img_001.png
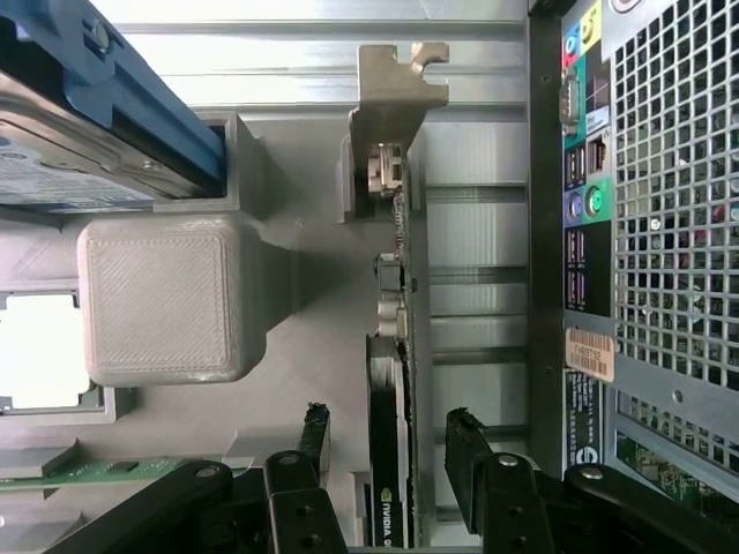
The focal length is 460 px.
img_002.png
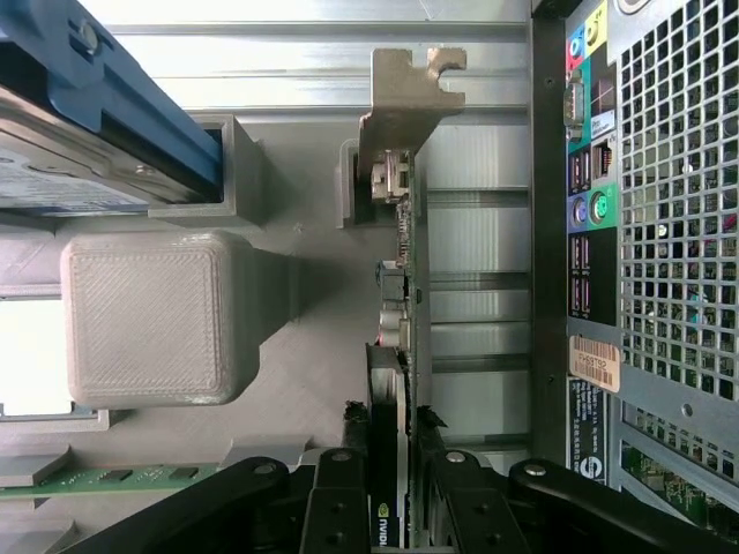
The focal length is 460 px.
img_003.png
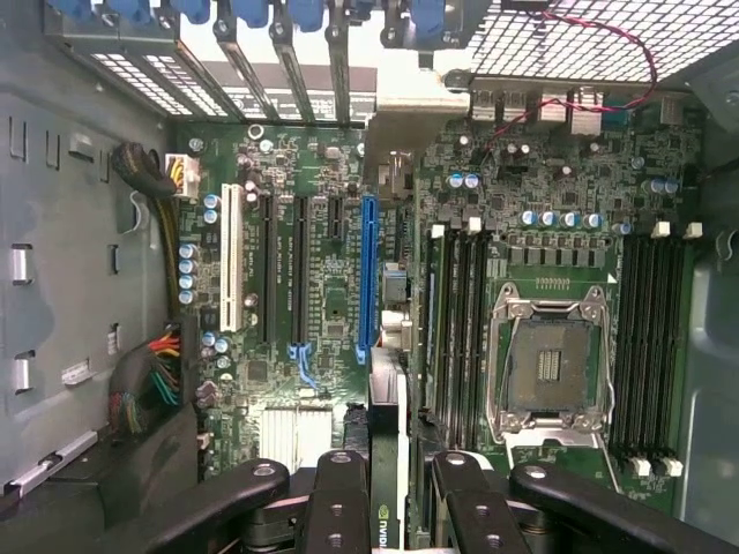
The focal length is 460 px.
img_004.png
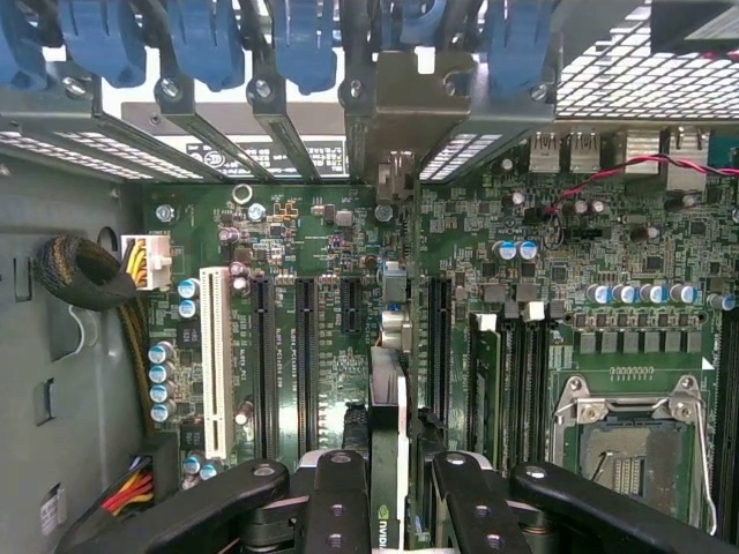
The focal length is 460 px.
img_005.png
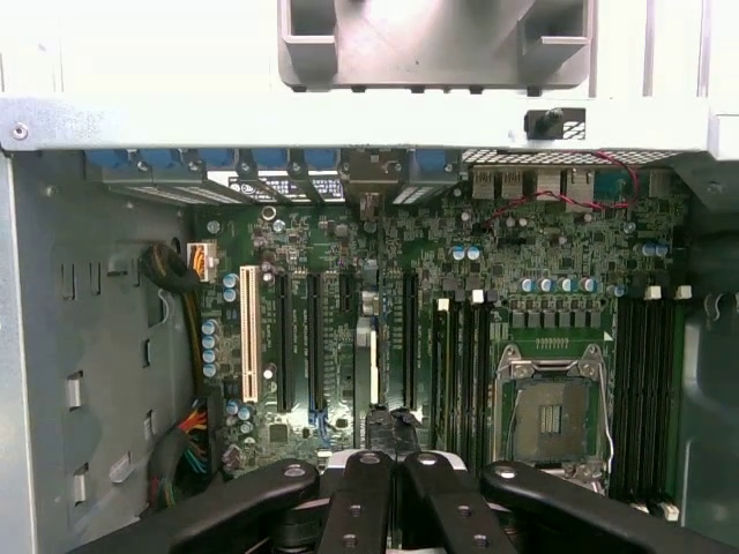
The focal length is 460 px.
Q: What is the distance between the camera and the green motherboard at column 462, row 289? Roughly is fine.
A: approx. 282 mm
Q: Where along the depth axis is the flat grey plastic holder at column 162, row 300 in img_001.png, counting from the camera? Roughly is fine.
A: approx. 74 mm
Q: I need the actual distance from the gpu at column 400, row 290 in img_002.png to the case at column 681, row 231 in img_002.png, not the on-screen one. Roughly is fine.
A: approx. 86 mm
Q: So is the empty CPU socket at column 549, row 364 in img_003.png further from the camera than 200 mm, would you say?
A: yes
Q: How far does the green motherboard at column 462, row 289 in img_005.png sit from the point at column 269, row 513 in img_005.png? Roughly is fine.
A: approx. 211 mm
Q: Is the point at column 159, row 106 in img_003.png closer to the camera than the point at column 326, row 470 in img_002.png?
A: no
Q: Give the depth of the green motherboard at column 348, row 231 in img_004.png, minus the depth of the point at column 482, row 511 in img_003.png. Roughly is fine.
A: 128 mm
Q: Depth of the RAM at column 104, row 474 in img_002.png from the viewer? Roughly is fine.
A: approx. 200 mm
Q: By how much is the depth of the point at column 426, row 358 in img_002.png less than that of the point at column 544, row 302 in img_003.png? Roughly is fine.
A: 65 mm
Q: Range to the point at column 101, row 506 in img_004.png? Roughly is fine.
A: approx. 169 mm
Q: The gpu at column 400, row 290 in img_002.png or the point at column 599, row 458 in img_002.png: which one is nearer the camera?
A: the gpu at column 400, row 290 in img_002.png
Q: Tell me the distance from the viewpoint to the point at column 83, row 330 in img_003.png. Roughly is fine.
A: approx. 194 mm
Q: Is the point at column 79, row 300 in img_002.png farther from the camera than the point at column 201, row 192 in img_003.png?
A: no
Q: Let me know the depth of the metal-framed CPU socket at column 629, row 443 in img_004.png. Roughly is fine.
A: approx. 221 mm
